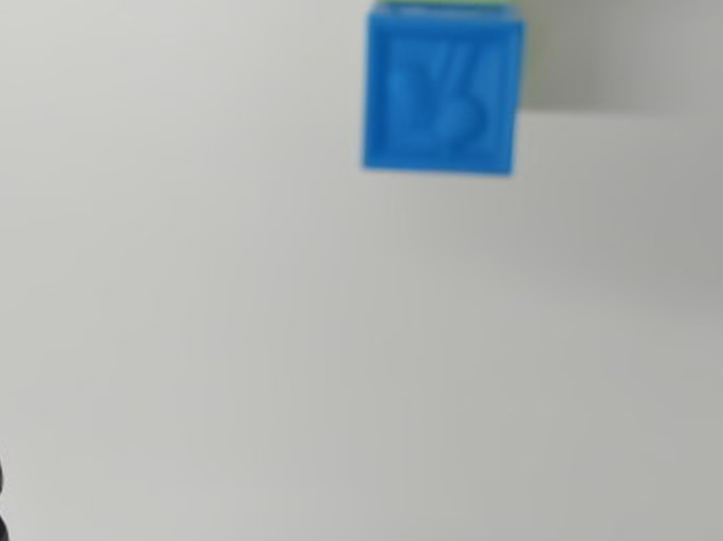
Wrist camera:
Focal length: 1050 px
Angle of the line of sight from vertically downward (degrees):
20 deg
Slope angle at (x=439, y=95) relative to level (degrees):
3 deg
